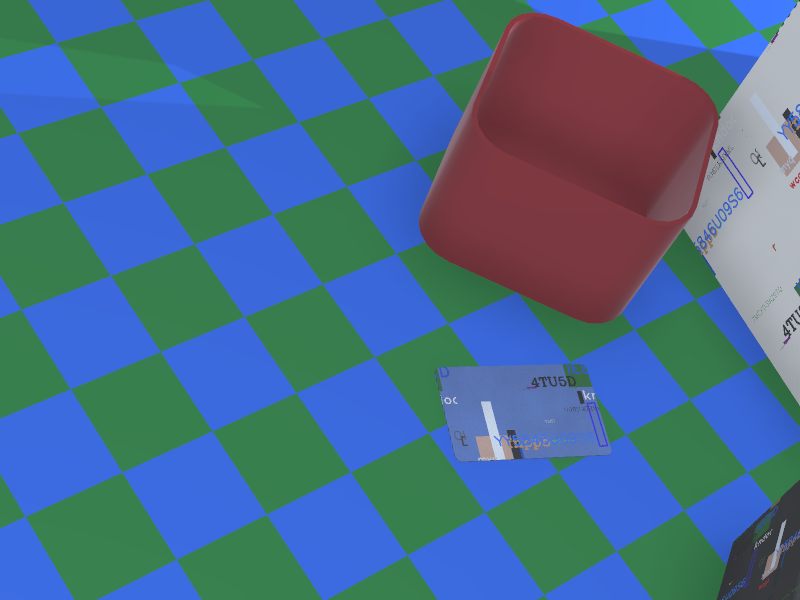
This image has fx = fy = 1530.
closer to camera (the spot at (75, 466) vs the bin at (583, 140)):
the spot at (75, 466)
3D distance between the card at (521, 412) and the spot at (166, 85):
262 mm
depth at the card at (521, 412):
777 mm
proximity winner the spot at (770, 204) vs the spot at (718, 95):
the spot at (770, 204)
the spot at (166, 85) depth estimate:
831 mm
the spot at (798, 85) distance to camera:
780 mm
